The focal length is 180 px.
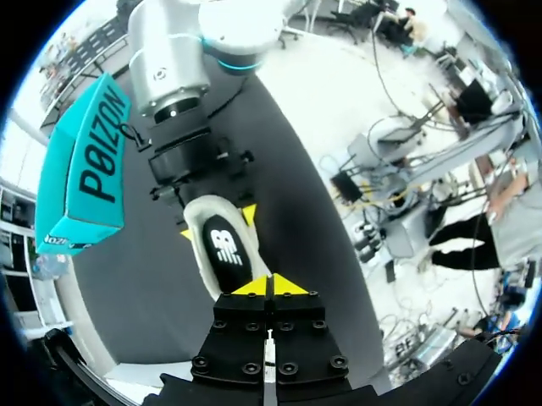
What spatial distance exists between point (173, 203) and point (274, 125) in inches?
9.55

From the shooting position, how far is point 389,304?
3.200ft

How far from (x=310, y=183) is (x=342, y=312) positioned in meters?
0.247

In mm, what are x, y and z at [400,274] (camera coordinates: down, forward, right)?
(493, 1013, 944)

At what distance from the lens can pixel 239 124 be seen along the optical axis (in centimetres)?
33.2

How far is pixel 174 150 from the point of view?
0.142m

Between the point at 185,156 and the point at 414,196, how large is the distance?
44.90 inches

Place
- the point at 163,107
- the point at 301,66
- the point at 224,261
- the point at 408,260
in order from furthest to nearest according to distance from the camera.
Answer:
1. the point at 301,66
2. the point at 408,260
3. the point at 224,261
4. the point at 163,107

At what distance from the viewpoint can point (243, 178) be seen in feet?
0.768

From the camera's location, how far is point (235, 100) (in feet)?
1.137

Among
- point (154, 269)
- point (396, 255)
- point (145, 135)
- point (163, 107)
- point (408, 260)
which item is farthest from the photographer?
point (408, 260)

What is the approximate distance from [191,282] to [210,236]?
0.338 feet

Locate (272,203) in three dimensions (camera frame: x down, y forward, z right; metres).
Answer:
(-0.008, 0.302, -0.001)

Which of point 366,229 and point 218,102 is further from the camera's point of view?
point 366,229

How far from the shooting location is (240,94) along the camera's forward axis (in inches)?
13.82

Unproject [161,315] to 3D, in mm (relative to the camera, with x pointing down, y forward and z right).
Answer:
(208, 251, -216)

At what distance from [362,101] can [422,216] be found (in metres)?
1.203

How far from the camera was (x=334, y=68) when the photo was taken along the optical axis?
1.407 m

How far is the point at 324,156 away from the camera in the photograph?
1069mm

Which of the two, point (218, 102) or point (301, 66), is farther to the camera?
point (301, 66)

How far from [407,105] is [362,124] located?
1013 millimetres

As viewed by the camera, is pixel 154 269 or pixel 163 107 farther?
pixel 154 269

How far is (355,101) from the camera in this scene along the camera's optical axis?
1.310 meters
